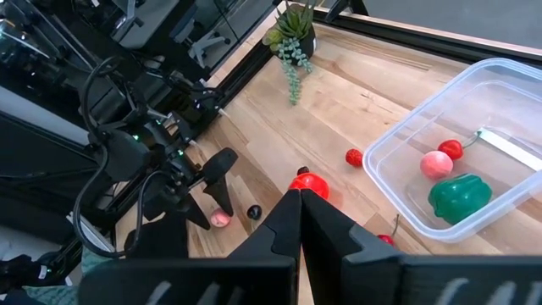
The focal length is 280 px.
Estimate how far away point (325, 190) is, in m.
0.39
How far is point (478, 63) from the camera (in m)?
0.28
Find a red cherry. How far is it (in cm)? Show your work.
Pixel: (451, 149)
Edge pixels: (443, 142), (462, 155)
Size in the image = sqrt((462 - 443)^2 + (155 - 142)^2) = 23 px
Actual size: about 2.6 cm
Distance = focal length * actual size / size in the image = 280 * 2.6 / 23 = 31.7 cm
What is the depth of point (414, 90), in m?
0.41
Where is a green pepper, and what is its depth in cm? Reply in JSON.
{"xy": [460, 194], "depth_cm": 27.1}
